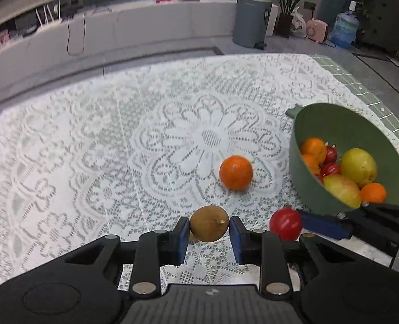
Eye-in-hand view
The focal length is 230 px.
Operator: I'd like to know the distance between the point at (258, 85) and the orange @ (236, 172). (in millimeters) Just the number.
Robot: 272
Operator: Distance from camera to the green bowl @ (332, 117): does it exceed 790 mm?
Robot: No.
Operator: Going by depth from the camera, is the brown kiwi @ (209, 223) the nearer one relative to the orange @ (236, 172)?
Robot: Yes.
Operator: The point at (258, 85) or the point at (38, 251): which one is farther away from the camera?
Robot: point at (258, 85)
